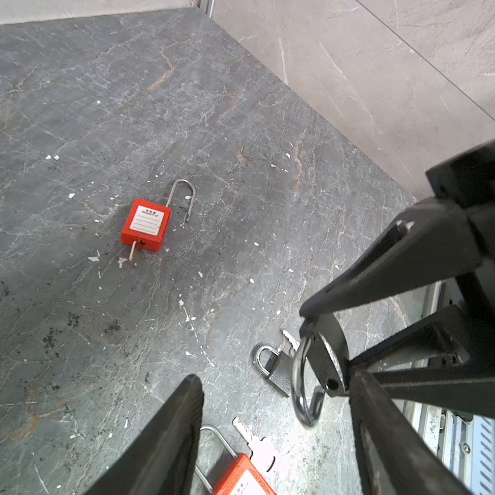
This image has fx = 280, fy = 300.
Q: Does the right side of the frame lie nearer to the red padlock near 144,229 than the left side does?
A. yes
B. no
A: B
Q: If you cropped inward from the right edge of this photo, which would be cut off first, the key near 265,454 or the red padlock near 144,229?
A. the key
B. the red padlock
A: A
